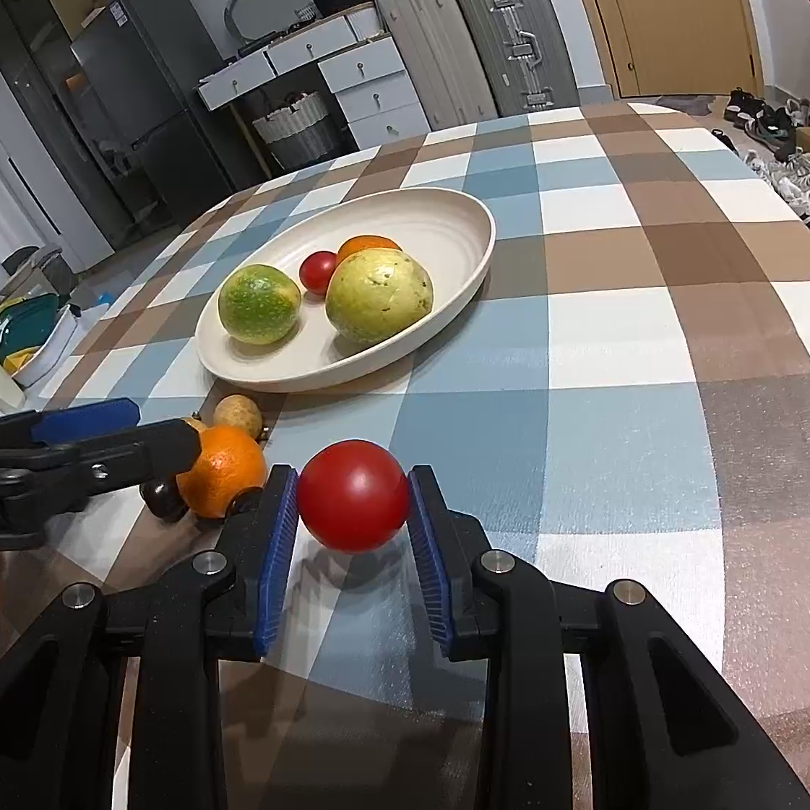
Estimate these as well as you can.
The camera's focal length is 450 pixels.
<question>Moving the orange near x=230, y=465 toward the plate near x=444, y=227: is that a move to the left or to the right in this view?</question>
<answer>Right</answer>
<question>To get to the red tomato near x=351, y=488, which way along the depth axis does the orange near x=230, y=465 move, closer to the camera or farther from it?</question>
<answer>Closer</answer>
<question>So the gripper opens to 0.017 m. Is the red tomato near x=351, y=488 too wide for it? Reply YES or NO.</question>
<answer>YES</answer>
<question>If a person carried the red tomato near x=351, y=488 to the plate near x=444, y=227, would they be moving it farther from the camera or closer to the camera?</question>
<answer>Farther</answer>
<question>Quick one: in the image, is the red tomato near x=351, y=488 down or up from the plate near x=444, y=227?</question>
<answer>Down</answer>
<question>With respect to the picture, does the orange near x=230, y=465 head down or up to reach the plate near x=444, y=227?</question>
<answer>Up</answer>
